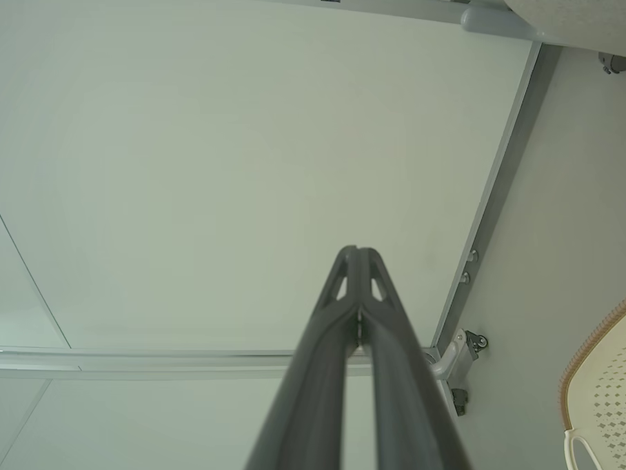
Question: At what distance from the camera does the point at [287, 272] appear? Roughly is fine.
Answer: 0.93 m.

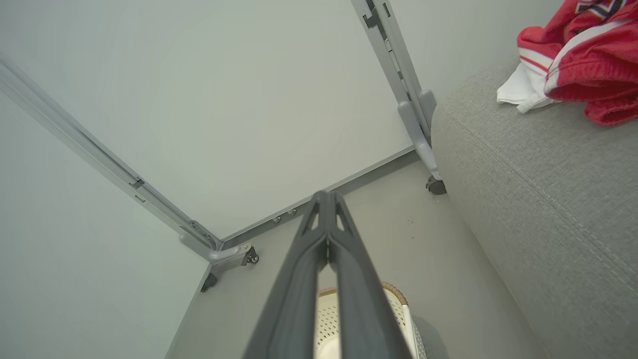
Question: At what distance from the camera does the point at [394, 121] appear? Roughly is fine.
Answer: 0.78 m.

